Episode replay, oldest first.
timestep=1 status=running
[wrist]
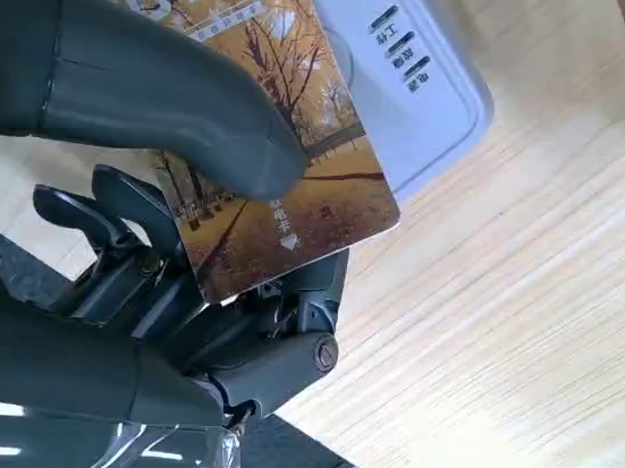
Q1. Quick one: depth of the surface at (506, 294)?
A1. ~9.3 inches

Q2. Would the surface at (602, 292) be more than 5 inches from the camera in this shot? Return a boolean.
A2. True

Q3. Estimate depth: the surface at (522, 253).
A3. ~8.8 inches

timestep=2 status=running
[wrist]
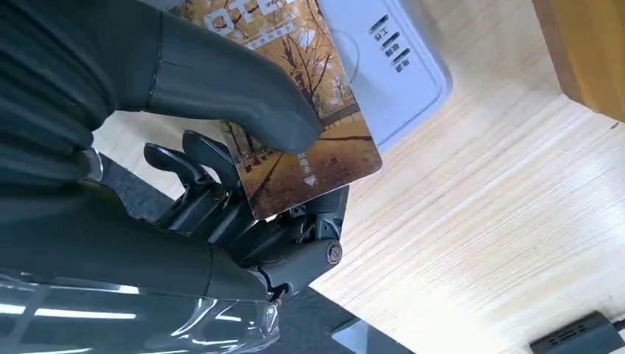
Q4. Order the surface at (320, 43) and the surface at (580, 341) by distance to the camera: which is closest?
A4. The surface at (320, 43)

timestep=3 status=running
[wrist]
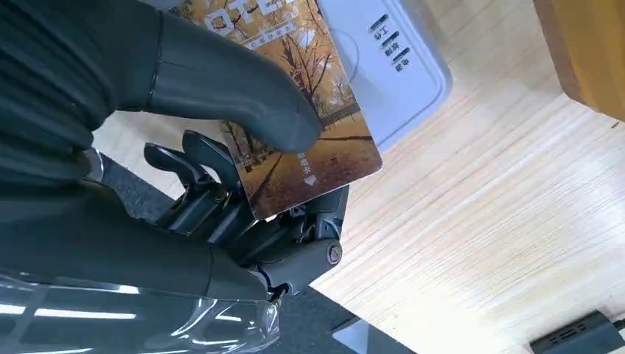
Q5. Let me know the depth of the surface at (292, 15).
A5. ~4.7 inches

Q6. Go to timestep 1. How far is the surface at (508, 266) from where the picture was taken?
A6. ~9.0 inches

